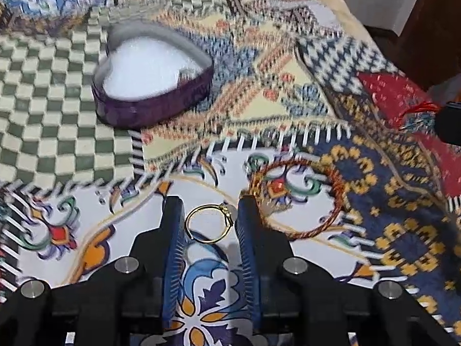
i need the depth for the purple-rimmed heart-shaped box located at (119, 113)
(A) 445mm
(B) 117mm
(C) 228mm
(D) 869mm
C

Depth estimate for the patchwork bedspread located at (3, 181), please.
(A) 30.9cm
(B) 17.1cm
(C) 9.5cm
B

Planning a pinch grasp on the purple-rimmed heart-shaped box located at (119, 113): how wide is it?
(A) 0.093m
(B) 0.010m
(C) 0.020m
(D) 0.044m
A

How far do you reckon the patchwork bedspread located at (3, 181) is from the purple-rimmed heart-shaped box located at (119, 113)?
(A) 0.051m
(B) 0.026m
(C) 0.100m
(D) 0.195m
C

